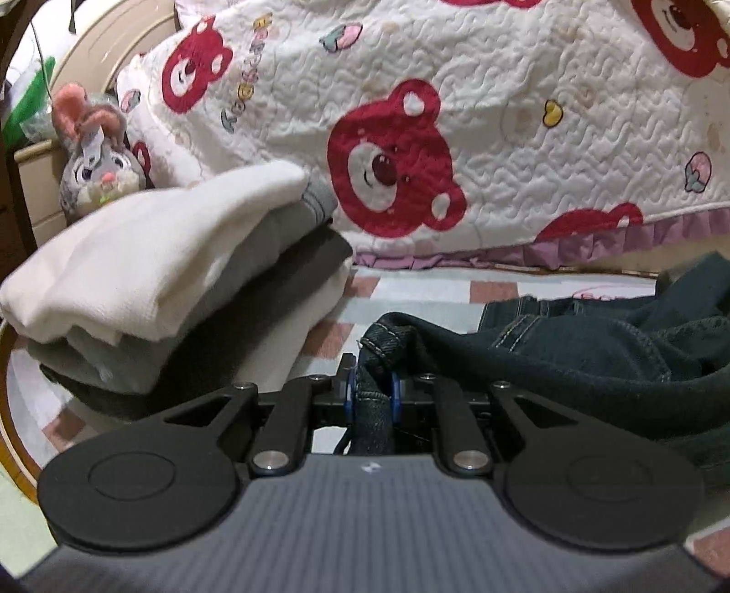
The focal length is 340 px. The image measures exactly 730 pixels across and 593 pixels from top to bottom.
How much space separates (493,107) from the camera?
42.8 cm

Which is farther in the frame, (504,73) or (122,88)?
(122,88)

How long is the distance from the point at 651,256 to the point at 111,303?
0.69 metres

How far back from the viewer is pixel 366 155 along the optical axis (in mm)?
525

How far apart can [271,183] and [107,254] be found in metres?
0.16

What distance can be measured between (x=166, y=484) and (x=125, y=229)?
23.2 cm

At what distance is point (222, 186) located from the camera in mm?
265

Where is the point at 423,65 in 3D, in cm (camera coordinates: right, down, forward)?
(8.3, -34.4, 43.5)

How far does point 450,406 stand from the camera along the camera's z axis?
85 mm

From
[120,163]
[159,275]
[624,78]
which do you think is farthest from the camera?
[120,163]

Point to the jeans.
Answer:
[593, 346]

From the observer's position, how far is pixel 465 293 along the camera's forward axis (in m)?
0.47

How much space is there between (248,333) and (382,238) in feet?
1.14

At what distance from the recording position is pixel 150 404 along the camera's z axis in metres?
0.19

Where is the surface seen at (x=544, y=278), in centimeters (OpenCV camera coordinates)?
(27.3, -1.8, 47.9)

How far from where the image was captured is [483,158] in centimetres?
46.9

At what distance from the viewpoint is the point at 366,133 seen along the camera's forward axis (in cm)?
50.8

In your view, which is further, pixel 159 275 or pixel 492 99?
pixel 492 99
